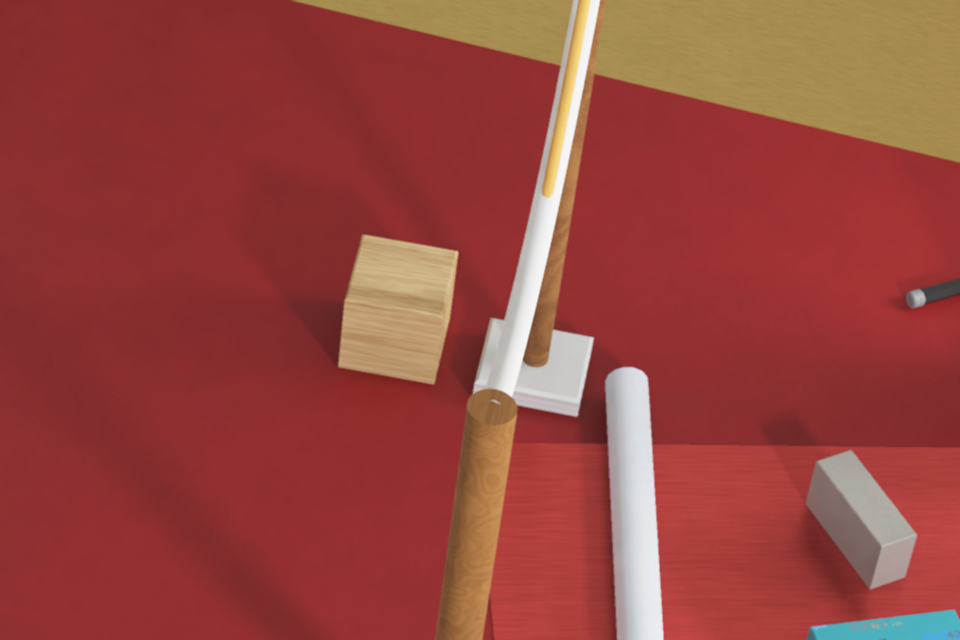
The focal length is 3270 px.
What's the 3D distance the block @ (x=861, y=519) to the surface at (x=914, y=312)?

22 centimeters

camera to the block @ (x=861, y=519) distance pls

181 centimeters

distance from camera to the surface at (x=345, y=304)?

187 centimeters

100 centimeters — is the surface at (x=490, y=573) closer than that to the camera?

no

I want to know how far the surface at (x=165, y=614) is from the camera.

176 centimeters

